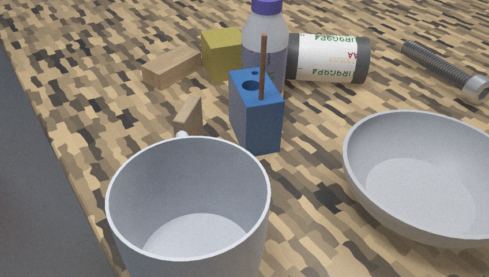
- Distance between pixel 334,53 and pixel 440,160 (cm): 16.0
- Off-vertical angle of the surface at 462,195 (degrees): 90
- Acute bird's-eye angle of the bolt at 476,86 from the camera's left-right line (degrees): 64
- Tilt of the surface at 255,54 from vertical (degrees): 0
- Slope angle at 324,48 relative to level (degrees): 38
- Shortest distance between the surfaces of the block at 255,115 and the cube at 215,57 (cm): 7.4
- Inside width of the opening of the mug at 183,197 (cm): 9.4
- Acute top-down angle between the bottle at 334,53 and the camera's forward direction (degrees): 85
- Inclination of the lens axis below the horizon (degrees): 41
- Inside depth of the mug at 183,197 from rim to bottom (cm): 7.8
